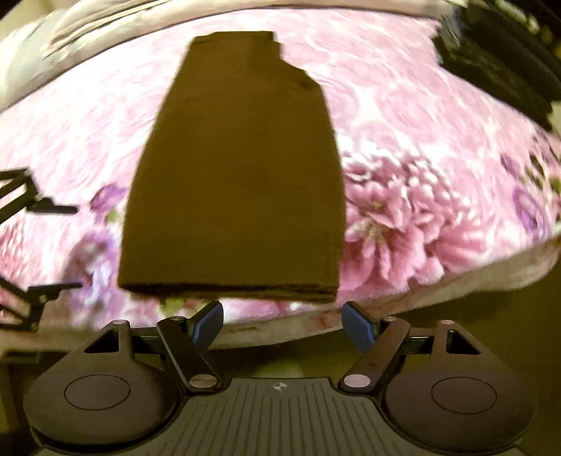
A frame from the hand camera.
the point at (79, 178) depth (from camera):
0.27 m
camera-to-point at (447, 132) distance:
0.30 m
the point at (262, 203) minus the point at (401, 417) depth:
0.20 m
